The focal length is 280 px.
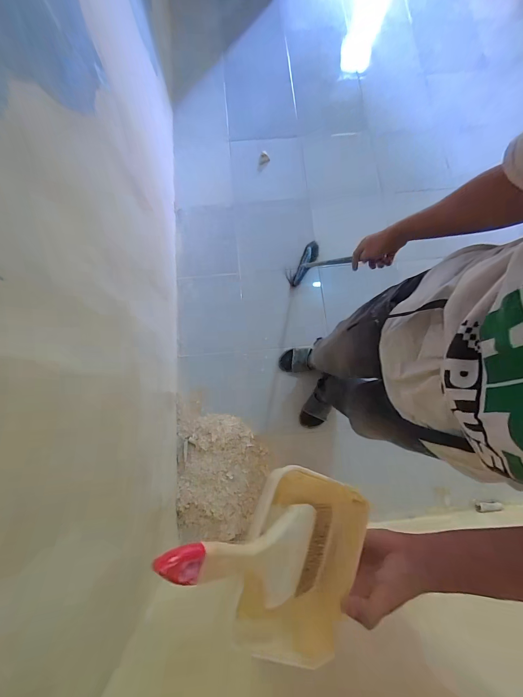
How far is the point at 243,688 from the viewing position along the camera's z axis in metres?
0.56

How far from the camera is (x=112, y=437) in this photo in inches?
40.23

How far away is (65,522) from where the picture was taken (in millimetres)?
815

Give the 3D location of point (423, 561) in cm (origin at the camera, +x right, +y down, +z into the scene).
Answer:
(19.0, 25.0, 33.1)

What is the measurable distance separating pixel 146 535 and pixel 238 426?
0.50 meters

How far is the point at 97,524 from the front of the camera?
0.85 m

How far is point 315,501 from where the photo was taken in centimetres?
33.6

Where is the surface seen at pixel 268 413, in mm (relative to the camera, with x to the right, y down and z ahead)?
(33, 291, 1255)

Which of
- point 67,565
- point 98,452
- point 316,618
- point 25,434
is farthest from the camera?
point 98,452

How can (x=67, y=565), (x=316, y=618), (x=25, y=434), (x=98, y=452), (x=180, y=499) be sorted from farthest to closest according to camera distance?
1. (x=180, y=499)
2. (x=98, y=452)
3. (x=25, y=434)
4. (x=67, y=565)
5. (x=316, y=618)

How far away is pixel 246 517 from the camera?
1.18m

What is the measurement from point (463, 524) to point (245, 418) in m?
1.01

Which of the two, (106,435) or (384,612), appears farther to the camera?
(106,435)

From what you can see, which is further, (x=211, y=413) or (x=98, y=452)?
(x=211, y=413)

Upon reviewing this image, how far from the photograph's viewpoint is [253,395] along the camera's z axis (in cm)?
125.9

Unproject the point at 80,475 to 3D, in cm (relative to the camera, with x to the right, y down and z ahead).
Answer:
(-58.7, 41.2, 91.4)

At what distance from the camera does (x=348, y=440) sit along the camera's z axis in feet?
4.18

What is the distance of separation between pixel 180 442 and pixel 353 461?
2.525 feet

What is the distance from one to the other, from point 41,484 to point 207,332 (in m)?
0.83

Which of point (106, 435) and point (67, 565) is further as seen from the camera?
point (106, 435)

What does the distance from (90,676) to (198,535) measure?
1.813ft

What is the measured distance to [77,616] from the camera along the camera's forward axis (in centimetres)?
66.9

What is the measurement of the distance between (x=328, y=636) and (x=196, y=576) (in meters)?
0.17
